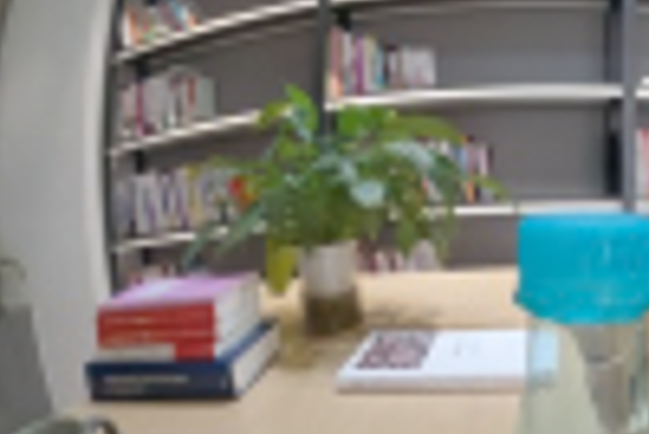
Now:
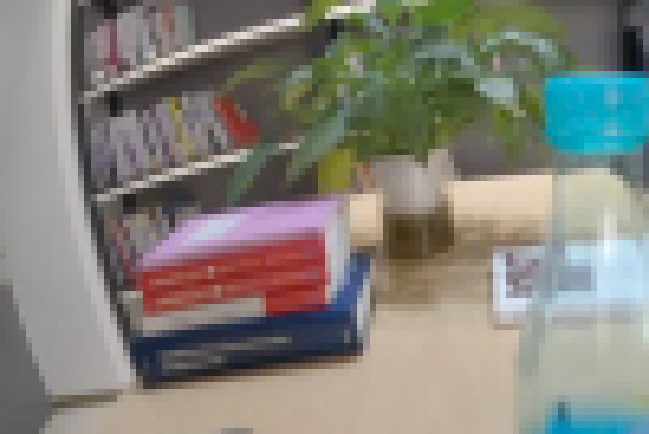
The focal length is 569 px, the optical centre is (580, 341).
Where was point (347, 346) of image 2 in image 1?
[224, 391]
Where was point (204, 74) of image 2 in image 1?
[219, 148]
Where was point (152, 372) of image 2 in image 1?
[96, 391]
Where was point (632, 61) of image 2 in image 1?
[614, 165]
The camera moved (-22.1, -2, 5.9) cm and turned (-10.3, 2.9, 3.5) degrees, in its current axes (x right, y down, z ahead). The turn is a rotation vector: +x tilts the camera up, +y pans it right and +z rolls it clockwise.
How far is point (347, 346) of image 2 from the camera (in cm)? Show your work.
Match in image 1: (224, 391)
Lens distortion: too large to triangulate
Estimated depth ≈ 47.7 cm
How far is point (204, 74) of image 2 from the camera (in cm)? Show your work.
Match in image 1: (219, 148)
Lens distortion: too large to triangulate
Estimated depth ≈ 163.7 cm
